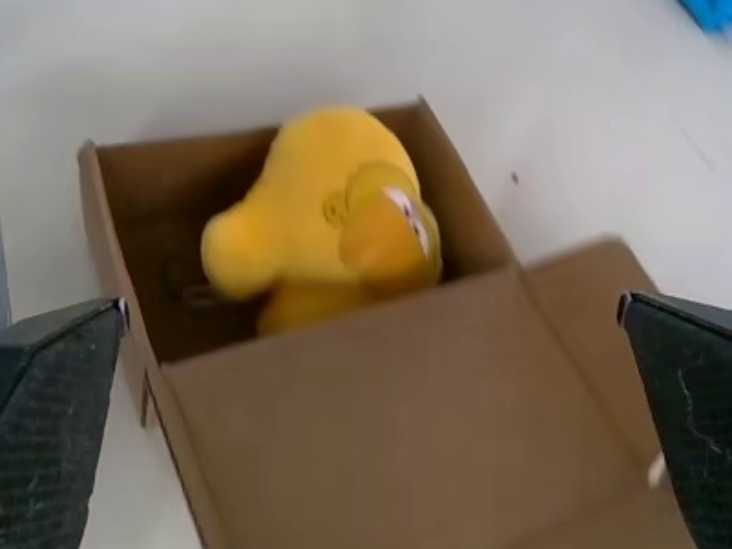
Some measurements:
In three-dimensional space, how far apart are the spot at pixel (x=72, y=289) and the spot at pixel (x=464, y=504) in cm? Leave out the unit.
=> 17.4
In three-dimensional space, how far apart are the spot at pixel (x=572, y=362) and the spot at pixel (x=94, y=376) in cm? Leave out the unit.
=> 19.0
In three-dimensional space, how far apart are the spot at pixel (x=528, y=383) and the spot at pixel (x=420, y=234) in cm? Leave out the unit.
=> 6.8
